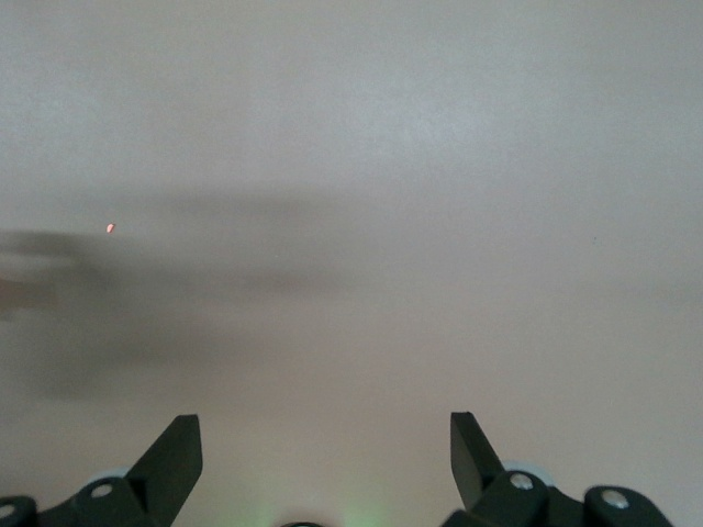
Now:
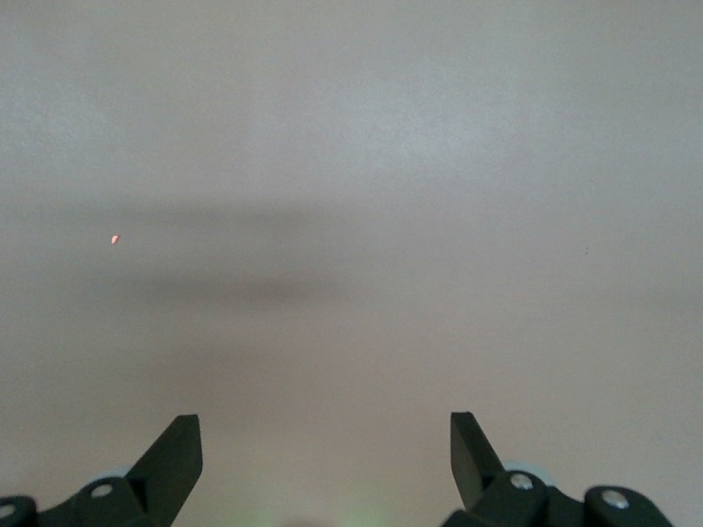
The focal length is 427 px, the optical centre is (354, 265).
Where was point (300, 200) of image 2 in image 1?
[300, 188]
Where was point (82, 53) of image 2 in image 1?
[73, 33]
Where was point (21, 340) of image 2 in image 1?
[15, 332]
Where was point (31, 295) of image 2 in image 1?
[24, 286]
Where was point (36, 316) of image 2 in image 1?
[30, 307]
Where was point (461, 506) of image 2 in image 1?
on the gripper
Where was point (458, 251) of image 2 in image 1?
[463, 242]
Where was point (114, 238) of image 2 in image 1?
[110, 227]
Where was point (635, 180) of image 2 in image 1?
[647, 168]
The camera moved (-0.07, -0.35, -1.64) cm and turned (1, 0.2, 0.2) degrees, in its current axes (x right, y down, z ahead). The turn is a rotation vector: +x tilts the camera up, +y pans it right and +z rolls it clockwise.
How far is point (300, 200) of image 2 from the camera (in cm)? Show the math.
Same point in image 1: (300, 188)
Lens distortion: small
With the camera's turn undone = (300, 188) rotated by (-1, -0.2, -0.2) degrees = (298, 196)
Disparity in y = 196 - 200 = -4 px, too small to triangulate
Depth ~ 56.7 cm
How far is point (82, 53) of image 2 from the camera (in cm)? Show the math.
Same point in image 1: (73, 33)
Lens distortion: small
With the camera's turn undone = (73, 33) rotated by (-1, -0.2, -0.2) degrees = (73, 43)
Disparity in y = 43 - 53 = -10 px
Pixels from centre = 43 - 265 = -222 px
Depth = (focal length * move down - pixels from centre * move ahead) / disparity = (427 * (-0.35) - (-222) * (-1.64)) / (-10) = (-149.45 - 364.08) / (-10) = -513.53 / (-10) = 51.4 cm
